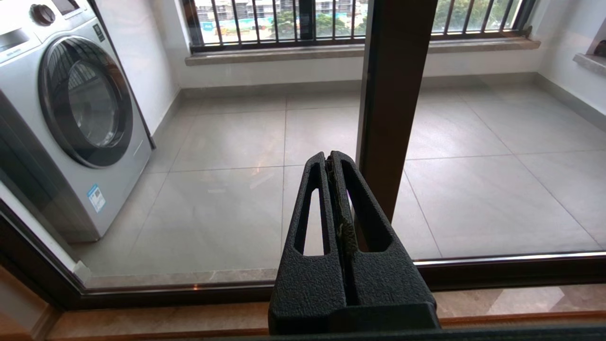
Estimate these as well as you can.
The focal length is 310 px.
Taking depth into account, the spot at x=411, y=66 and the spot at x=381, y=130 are twelve centimetres apart.
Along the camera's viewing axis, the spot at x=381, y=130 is fifty-five centimetres out.
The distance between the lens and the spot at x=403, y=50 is forty-five centimetres.
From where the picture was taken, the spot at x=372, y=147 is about fifty-seven centimetres away.
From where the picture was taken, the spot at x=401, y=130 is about fifty-four centimetres away.
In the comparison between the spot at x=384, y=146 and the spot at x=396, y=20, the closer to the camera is the spot at x=396, y=20.
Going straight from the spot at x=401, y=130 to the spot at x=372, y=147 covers six centimetres.
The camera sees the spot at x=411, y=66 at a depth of forty-seven centimetres.
